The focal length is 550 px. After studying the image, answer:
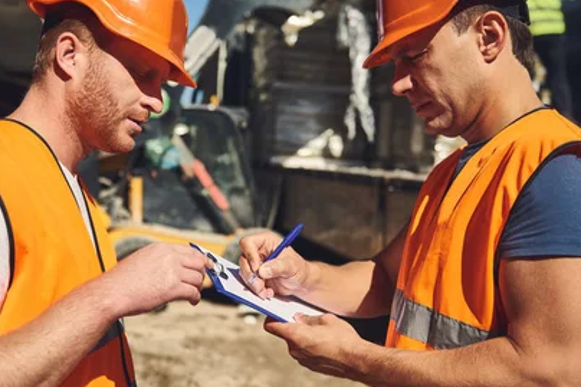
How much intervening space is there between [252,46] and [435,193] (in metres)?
11.7

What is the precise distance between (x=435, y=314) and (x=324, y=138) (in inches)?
404

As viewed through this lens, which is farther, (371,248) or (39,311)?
(371,248)

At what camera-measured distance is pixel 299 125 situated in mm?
11431

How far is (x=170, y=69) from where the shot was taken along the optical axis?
1839mm

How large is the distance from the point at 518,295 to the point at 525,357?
5.5 inches

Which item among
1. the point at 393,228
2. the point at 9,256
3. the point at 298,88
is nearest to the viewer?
the point at 9,256

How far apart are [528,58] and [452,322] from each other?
2.71 ft

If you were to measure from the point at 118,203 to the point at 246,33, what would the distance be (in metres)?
7.62

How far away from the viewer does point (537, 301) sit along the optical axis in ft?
4.24

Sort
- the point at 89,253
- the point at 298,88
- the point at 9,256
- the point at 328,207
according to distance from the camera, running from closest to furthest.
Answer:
the point at 9,256
the point at 89,253
the point at 328,207
the point at 298,88

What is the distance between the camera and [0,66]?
9.34 metres

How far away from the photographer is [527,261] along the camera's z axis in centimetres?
131

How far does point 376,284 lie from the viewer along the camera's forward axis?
2.22 metres

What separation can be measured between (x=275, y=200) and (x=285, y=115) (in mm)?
2601

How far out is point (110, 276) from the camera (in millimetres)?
1317

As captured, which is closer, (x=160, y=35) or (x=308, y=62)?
(x=160, y=35)

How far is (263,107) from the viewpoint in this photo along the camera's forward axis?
38.2 ft

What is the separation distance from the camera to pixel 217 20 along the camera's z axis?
8.23 meters

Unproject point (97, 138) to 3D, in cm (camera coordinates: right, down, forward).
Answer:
(-61, -17, 171)

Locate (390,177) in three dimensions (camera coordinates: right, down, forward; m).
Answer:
(1.05, -0.16, 5.94)

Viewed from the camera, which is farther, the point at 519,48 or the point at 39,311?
the point at 519,48

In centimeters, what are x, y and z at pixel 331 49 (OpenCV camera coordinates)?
(85, -303, 1179)
